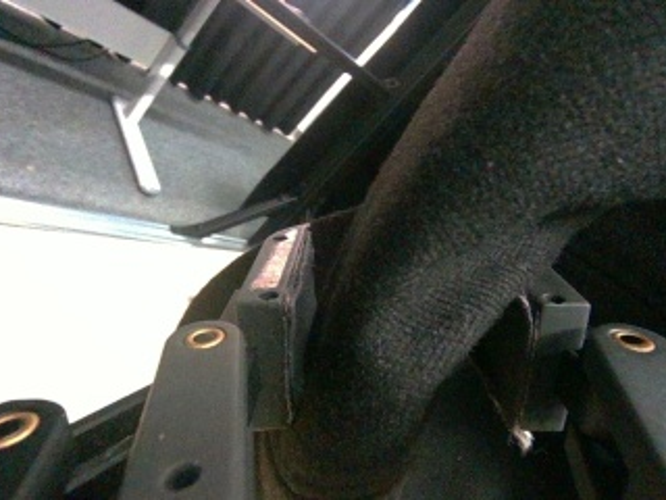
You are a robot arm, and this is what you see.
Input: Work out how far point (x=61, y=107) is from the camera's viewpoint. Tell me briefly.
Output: I'd say 5.1 feet.
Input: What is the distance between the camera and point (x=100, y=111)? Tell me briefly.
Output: Close to 5.5 feet.
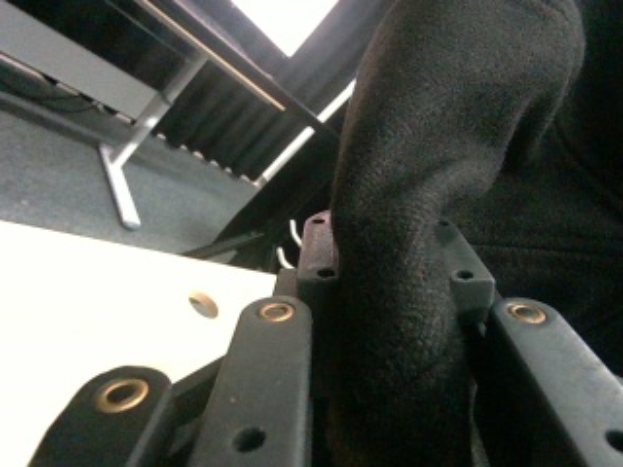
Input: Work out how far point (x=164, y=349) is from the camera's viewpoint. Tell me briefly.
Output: I'd say 1.5 feet.
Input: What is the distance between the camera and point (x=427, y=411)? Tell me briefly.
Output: Close to 0.2 feet.
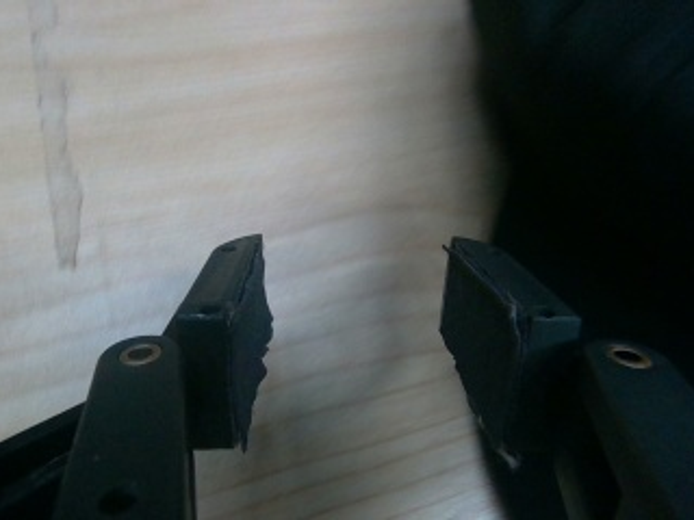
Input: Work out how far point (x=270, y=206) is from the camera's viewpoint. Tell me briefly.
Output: I'd say 0.5 feet.
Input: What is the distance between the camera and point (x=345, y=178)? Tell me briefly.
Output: Close to 0.5 feet.
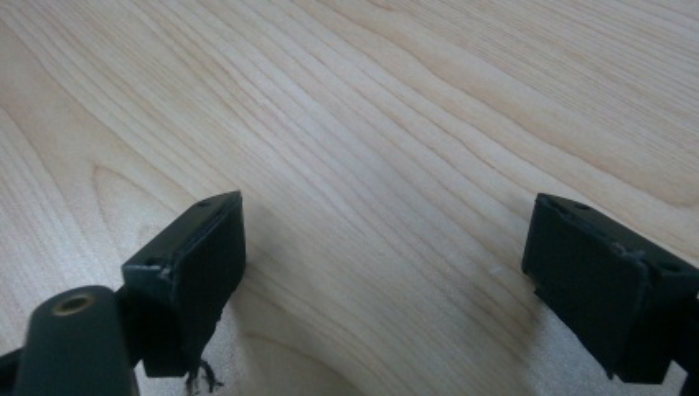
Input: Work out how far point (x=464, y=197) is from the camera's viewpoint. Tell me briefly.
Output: I'd say 0.4 feet.
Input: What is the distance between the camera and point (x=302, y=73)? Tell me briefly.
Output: Close to 0.5 feet.
